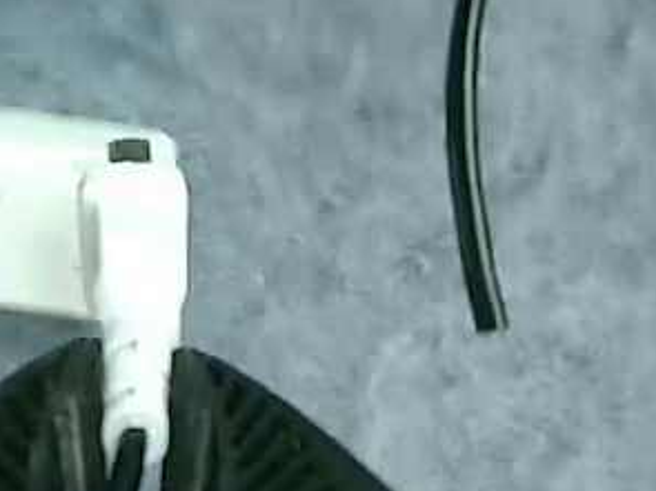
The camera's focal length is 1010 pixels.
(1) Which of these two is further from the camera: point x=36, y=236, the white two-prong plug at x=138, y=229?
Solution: point x=36, y=236
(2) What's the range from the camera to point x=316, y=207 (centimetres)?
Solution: 19.4 centimetres
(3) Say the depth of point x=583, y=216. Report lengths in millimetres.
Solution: 195 millimetres
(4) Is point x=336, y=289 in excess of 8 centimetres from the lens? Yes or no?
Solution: yes
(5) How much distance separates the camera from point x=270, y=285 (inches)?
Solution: 7.9 inches
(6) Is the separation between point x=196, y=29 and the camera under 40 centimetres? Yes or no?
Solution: yes
